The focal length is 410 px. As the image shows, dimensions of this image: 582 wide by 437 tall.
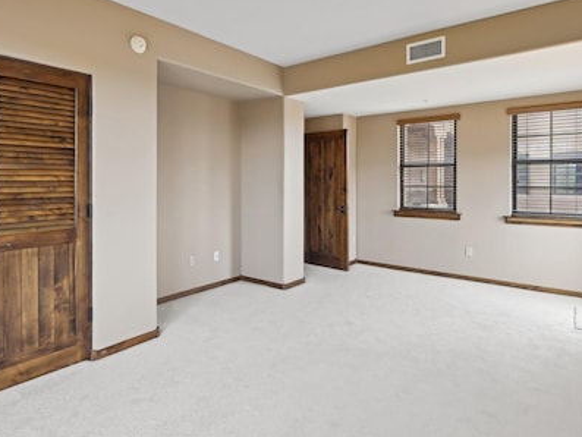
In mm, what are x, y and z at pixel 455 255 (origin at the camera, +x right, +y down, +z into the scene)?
(2170, 480, 5680)

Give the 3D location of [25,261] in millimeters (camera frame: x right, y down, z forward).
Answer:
(-1763, 284, 2595)

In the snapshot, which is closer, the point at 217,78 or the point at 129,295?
the point at 129,295

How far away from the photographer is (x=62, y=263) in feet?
9.11

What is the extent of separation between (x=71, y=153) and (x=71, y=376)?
1532 mm

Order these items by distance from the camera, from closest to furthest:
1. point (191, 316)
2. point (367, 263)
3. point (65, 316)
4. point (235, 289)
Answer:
1. point (65, 316)
2. point (191, 316)
3. point (235, 289)
4. point (367, 263)

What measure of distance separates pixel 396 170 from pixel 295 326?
126 inches

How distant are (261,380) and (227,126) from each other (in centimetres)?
327

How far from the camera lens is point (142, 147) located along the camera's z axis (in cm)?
319

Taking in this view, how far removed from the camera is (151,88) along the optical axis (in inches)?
126

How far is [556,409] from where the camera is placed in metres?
2.56

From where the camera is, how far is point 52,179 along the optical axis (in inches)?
105

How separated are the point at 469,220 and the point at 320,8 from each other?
11.9ft

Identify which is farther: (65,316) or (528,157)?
(528,157)

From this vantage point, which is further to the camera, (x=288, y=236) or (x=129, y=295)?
(x=288, y=236)

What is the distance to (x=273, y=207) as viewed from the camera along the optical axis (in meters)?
4.98

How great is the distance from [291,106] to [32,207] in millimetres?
3142

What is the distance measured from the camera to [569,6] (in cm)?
307

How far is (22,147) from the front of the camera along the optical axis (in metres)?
2.50

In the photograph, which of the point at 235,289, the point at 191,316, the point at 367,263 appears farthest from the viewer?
the point at 367,263

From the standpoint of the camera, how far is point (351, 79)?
13.8ft

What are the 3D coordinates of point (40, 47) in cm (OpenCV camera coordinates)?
(-167, -114, 251)

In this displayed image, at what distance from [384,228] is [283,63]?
2948 millimetres
